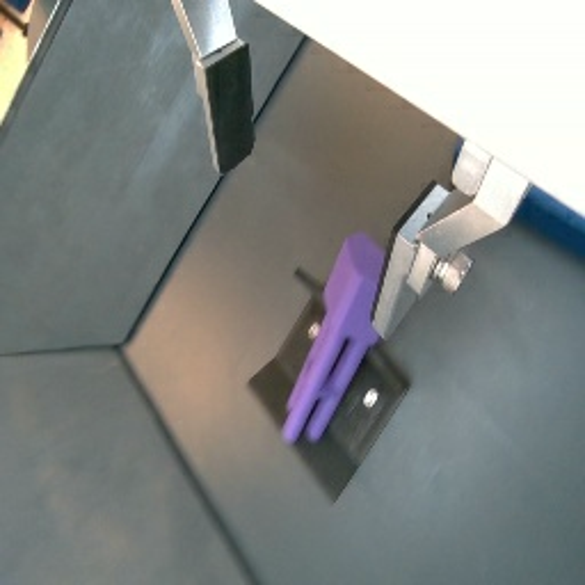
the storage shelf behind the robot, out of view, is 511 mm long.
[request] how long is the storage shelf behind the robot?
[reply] 511 mm
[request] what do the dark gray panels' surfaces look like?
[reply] they're mostly plain and smooth, with some faint lighter smudges.
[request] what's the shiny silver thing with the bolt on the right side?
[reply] it looks like one of the gripper's metal fingers.
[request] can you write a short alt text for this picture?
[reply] a purple two-pronged piece by a metal gripper finger, over a dark plate with two screws on a gray surface.
[request] i need the depth for pixel (76, 83)
Give it in inches. Return JSON.
[reply] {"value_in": 15.2}
[request] From this vantage point, how far off is pixel (161, 330) in inches? Return JSON.
[reply] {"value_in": 18.0}
[request] 7 in — is the spot near (346, 430) closer than that to the camera? Return JSON.
[reply] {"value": false}
